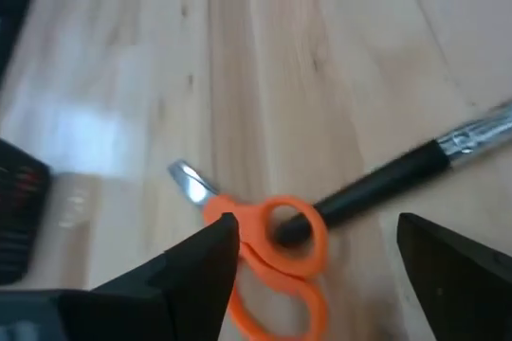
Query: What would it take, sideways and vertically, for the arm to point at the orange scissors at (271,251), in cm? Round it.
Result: The move is 2 cm to the left and 2 cm down.
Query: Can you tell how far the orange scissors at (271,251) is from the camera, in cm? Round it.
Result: That's 12 cm.
